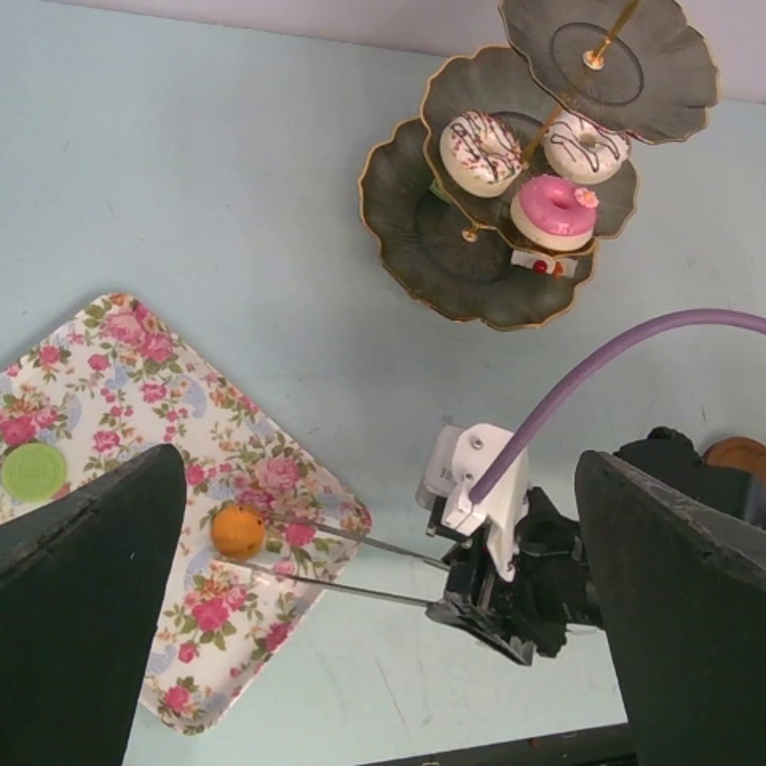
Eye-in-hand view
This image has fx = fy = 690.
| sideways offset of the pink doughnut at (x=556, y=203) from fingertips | 14.0 centimetres to the right. |
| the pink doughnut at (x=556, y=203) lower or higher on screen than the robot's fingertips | Higher. |
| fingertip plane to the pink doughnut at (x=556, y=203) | 37.5 centimetres. |
